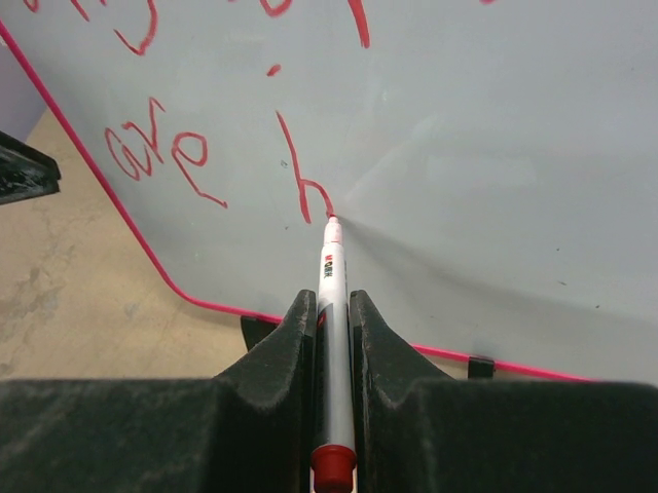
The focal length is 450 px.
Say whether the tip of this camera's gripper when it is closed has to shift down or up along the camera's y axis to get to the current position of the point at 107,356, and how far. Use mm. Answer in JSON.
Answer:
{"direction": "down", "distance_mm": 66}

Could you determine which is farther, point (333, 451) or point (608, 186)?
point (608, 186)

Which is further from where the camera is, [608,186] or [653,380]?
[653,380]

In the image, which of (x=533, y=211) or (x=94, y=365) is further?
(x=94, y=365)

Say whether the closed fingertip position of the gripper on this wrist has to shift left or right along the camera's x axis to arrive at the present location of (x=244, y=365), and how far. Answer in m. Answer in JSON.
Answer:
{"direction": "left", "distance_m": 0.018}

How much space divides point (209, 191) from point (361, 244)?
0.289 ft

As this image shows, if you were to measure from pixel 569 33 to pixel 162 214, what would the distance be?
0.230 meters

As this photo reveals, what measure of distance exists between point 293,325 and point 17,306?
1.526ft

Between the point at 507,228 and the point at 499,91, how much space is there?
0.057 m

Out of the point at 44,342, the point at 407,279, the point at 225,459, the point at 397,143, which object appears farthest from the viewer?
the point at 44,342

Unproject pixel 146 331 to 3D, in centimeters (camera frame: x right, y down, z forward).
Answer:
(-15.3, 7.1, 37.5)

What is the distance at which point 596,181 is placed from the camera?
5.86 inches

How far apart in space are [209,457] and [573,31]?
0.469ft

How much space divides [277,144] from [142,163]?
95 mm

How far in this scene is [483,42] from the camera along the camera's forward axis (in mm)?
136

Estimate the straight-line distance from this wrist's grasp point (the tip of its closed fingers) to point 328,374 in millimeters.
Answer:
55

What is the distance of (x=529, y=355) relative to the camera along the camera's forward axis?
22.2cm

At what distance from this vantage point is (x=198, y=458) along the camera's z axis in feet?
0.099

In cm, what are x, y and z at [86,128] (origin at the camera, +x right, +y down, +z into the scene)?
(-13.5, -6.6, 25.1)

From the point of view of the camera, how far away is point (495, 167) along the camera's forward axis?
6.37 inches

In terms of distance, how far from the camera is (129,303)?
39.6 cm

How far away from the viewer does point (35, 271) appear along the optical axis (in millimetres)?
468

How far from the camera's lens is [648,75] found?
0.123 meters

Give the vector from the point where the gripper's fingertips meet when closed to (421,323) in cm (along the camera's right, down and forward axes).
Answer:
(4.9, 1.4, 9.4)

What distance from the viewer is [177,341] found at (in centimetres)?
35.9

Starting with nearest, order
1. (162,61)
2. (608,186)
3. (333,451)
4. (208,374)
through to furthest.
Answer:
(333,451), (608,186), (162,61), (208,374)

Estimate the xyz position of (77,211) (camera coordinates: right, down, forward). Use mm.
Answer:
(-268, -38, 481)
